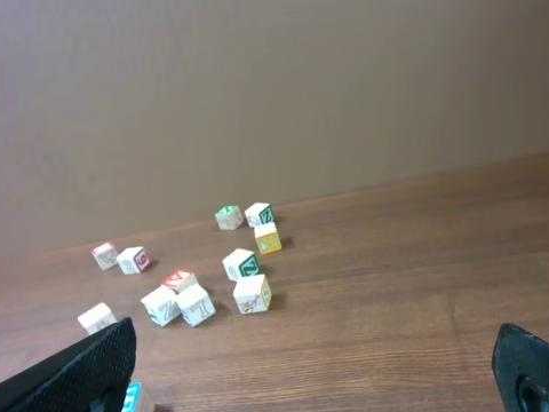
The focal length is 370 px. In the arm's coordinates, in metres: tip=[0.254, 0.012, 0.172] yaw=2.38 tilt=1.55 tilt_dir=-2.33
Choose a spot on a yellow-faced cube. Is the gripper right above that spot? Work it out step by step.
Yellow-faced cube: pixel (265, 230)
Where the gripper would land: below the picture
Gap right in the picture ≈ -0.108 m
Gap up in the picture ≈ 0.376 m
Picture right, in the arm's axes = (cos(yaw), sin(yaw)) = (cos(2.38), sin(2.38)) = (-0.724, 0.690)
Picture up, in the arm's axes = (-sin(yaw), cos(yaw)) = (-0.690, -0.724)
Move = gap right · picture right + gap up · picture up = -0.108 · (-0.724, 0.690) + 0.376 · (-0.690, -0.724) = (-0.181, -0.347) m
Target = tip + move = (0.254, 0.012) + (-0.181, -0.347) = (0.073, -0.335) m
Distance to move = √((-0.181)² + (-0.347)²) = 0.391 m
Lined up (within 0.02 m)? 0.391 ≥ 0.02, so no
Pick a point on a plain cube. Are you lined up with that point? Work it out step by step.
Plain cube: pixel (253, 295)
Where the gripper would land: below the picture
Gap right in the picture ≈ -0.105 m
Gap up in the picture ≈ 0.237 m
Picture right, in the arm's axes = (cos(yaw), sin(yaw)) = (cos(2.38), sin(2.38)) = (-0.724, 0.690)
Picture up, in the arm's axes = (-sin(yaw), cos(yaw)) = (-0.690, -0.724)
Move = gap right · picture right + gap up · picture up = -0.105 · (-0.724, 0.690) + 0.237 · (-0.690, -0.724) = (-0.088, -0.244) m
Target = tip + move = (0.254, 0.012) + (-0.088, -0.244) = (0.166, -0.232) m
Distance to move = √((-0.088)² + (-0.244)²) = 0.259 m
Lined up (within 0.02 m)? 0.259 ≥ 0.02, so no
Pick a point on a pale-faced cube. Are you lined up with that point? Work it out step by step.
Pale-faced cube: pixel (159, 302)
Where the gripper would land: below the picture
Gap right in the picture ≈ -0.214 m
Gap up in the picture ≈ 0.249 m
Picture right, in the arm's axes = (cos(yaw), sin(yaw)) = (cos(2.38), sin(2.38)) = (-0.724, 0.690)
Picture up, in the arm's axes = (-sin(yaw), cos(yaw)) = (-0.690, -0.724)
Move = gap right · picture right + gap up · picture up = -0.214 · (-0.724, 0.690) + 0.249 · (-0.690, -0.724) = (-0.017, -0.328) m
Target = tip + move = (0.254, 0.012) + (-0.017, -0.328) = (0.237, -0.316) m
Distance to move = √((-0.017)² + (-0.328)²) = 0.328 m
Lined up (within 0.02 m)? 0.328 ≥ 0.02, so no
